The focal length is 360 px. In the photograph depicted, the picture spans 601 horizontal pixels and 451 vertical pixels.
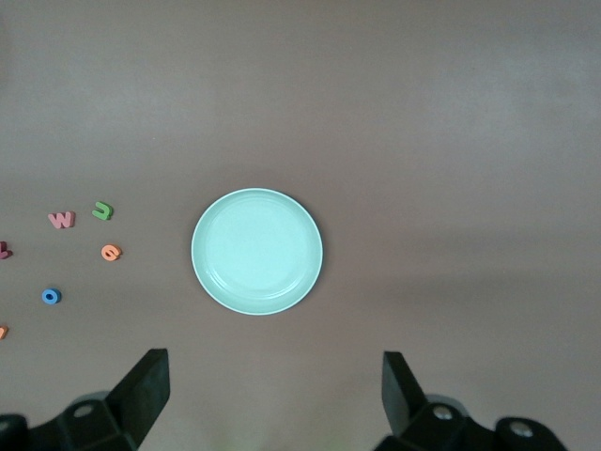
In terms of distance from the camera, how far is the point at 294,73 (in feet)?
1.716

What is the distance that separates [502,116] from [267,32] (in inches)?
14.36

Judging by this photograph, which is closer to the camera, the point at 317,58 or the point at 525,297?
the point at 317,58

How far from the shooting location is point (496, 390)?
61.9 cm

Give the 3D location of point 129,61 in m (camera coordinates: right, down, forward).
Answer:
(-0.251, -0.239, 0.520)

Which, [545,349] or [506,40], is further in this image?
[545,349]

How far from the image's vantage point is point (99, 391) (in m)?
0.623

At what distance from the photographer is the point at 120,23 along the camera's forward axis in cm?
51.1

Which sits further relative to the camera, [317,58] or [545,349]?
[545,349]

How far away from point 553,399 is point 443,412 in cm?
69.4

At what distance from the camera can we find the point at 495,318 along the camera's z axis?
594mm

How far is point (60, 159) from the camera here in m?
0.548

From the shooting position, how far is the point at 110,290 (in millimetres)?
589

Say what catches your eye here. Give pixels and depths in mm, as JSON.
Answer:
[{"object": "green plate", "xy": [256, 251], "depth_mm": 570}]

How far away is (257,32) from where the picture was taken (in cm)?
51.2

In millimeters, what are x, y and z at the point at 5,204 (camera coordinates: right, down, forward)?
(-464, -35, 561)

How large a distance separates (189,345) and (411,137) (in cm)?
48.8

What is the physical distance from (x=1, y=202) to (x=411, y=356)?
0.702m
